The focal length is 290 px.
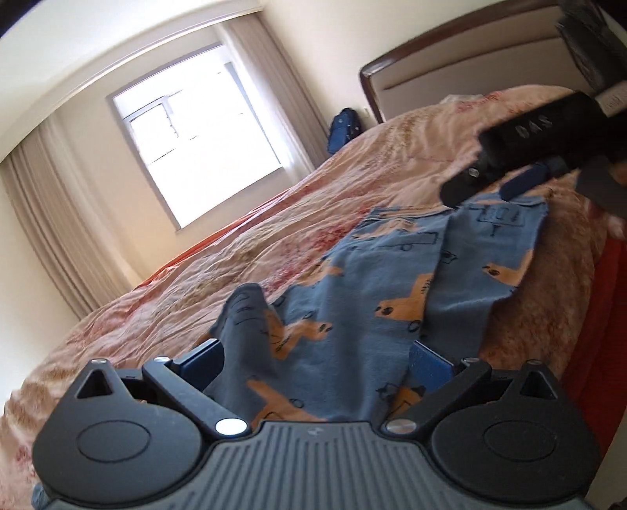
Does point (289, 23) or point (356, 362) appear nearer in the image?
point (356, 362)

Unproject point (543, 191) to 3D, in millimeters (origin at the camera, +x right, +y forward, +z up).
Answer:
(229, 219, 81)

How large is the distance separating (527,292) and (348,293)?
150mm

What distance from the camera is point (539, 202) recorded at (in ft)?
0.684

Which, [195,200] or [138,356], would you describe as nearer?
[138,356]

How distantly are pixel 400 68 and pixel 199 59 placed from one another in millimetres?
2281

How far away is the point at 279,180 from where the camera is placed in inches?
113.91

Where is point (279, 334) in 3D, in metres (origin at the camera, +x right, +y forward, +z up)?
(-0.031, 0.237, -0.051)

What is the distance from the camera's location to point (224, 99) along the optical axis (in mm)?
3083

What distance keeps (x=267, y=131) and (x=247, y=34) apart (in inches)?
47.18

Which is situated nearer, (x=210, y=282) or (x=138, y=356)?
(x=138, y=356)

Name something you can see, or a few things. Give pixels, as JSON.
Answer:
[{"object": "bed", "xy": [164, 302]}]

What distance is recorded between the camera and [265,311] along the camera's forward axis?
235 millimetres

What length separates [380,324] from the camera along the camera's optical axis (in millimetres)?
211

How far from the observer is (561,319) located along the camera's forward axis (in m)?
0.160

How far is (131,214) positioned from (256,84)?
1.802 m

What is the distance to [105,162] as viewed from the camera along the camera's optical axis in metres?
2.109

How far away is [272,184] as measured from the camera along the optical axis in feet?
9.407
